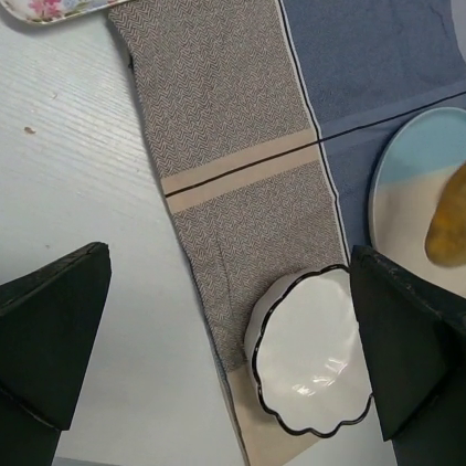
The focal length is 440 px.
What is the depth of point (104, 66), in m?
0.312
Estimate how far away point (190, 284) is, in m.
0.345
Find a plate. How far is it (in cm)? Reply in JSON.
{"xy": [426, 150], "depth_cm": 44.1}
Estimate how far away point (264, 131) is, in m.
0.367
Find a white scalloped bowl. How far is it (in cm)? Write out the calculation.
Position in the image: (302, 339)
Endpoints: (289, 275), (322, 438)
Size in pixels = sqrt((322 - 289)^2 + (438 - 275)^2) = 166 px
Real size: about 13.7 cm
Distance = focal length * real size / size in pixels = 440 * 13.7 / 166 = 36.3 cm
